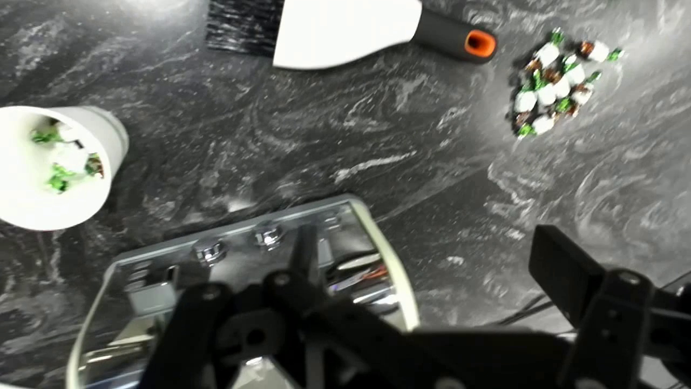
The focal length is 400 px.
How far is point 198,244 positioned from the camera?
0.390 metres

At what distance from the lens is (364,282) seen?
32.0cm

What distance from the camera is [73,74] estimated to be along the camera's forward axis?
0.356 m

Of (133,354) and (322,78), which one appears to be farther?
(322,78)

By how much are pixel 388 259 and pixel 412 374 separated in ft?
0.852

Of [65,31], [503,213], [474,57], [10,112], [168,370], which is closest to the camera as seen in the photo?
[168,370]

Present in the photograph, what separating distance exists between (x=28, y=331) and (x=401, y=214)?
1.393 ft

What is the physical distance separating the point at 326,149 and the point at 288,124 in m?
0.049

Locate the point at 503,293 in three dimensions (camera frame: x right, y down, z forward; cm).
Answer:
(22.1, 14.0, 56.8)

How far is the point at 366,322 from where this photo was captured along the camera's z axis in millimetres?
90

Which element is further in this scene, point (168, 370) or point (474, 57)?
point (474, 57)

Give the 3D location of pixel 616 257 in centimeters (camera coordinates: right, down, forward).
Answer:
(40.3, 9.3, 59.8)

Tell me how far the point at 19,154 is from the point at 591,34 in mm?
584

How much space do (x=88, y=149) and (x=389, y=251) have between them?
275 millimetres

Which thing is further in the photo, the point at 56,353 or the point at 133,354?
the point at 56,353

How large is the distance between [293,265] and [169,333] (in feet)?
0.142

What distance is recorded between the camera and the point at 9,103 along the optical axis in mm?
351

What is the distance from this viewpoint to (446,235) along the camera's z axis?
1.676 feet

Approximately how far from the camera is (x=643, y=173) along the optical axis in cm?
55.5

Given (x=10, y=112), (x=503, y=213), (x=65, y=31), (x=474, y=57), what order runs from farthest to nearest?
1. (x=503, y=213)
2. (x=474, y=57)
3. (x=65, y=31)
4. (x=10, y=112)

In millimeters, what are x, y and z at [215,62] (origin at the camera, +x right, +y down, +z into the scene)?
(-129, -127, 380)

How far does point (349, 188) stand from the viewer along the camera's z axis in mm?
452

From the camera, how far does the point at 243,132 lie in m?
0.406
